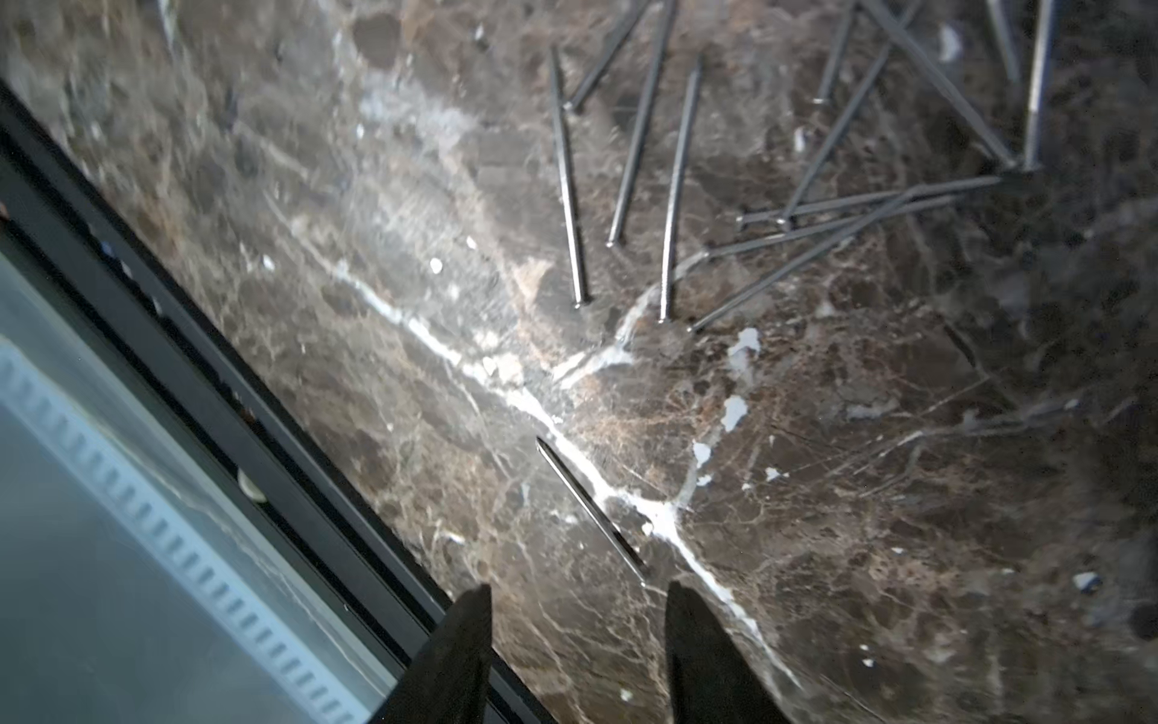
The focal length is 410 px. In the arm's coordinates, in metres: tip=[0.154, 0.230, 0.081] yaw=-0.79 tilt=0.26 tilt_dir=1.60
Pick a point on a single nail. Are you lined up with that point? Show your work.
Single nail: at (590, 507)
Going straight down, the gripper lands at: (610, 454)
Offset right in the picture ≈ -0.008 m
Offset up in the picture ≈ -0.024 m
Picture right, in the arm's axes = (cos(yaw), sin(yaw)) = (cos(-0.79), sin(-0.79)) = (0.704, -0.710)
Picture up, in the arm's axes = (-sin(yaw), cos(yaw)) = (0.710, 0.704)
Move = offset right * picture right + offset up * picture up = -0.008 * (0.704, -0.710) + (-0.024) * (0.710, 0.704) = (-0.023, -0.011) m
Target = tip + move = (0.154, 0.230) + (-0.023, -0.011) = (0.131, 0.219) m
Distance to move = sqrt((-0.023)^2 + (-0.011)^2) = 0.025 m
Lined up (within 0.02 m)? 0.025 >= 0.02, so no
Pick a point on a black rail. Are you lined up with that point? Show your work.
Black rail: at (218, 388)
Going straight down, the gripper lands at: (610, 454)
Offset right in the picture ≈ -0.181 m
Offset up in the picture ≈ 0.015 m
Picture right, in the arm's axes = (cos(yaw), sin(yaw)) = (cos(-0.79), sin(-0.79)) = (0.704, -0.710)
Picture up, in the arm's axes = (-sin(yaw), cos(yaw)) = (0.710, 0.704)
Move = offset right * picture right + offset up * picture up = -0.181 * (0.704, -0.710) + 0.015 * (0.710, 0.704) = (-0.117, 0.139) m
Target = tip + move = (0.154, 0.230) + (-0.117, 0.139) = (0.037, 0.369) m
Distance to move = sqrt((-0.117)^2 + 0.139^2) = 0.182 m
Lined up (within 0.02 m)? 0.182 >= 0.02, so no
